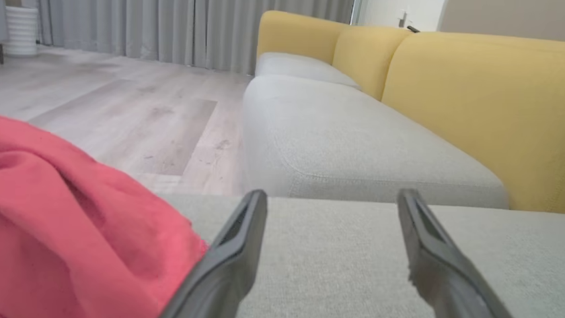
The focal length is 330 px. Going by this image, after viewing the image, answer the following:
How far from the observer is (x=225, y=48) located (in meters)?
3.581

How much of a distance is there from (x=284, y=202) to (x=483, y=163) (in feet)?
2.308

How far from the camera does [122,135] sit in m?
1.566

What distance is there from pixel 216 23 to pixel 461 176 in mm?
3314

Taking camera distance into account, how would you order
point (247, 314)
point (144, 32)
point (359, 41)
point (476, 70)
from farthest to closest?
point (144, 32) > point (359, 41) > point (476, 70) > point (247, 314)

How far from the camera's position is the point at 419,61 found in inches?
51.83

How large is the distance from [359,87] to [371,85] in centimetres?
10.1

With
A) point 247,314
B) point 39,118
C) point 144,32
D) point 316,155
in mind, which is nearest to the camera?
point 247,314

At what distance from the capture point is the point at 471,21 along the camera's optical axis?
57.39 inches

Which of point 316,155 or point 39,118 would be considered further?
point 39,118

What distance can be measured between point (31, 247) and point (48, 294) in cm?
2.3

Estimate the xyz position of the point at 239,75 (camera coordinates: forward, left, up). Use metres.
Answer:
(3.453, 0.426, 0.839)

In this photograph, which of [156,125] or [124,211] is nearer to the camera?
[124,211]

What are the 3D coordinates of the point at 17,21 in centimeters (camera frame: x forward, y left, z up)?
(263.9, 192.6, 100.6)

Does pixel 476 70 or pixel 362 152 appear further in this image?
pixel 476 70

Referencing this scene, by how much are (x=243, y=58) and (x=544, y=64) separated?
10.506 feet

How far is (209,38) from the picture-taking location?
3.534 m

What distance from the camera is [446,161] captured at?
2.353 feet

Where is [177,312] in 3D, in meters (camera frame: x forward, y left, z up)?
(0.064, 0.020, -0.029)

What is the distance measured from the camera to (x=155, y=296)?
0.574 ft

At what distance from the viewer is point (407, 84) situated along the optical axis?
1386 mm

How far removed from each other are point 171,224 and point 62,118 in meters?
1.705

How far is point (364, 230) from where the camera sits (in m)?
0.359
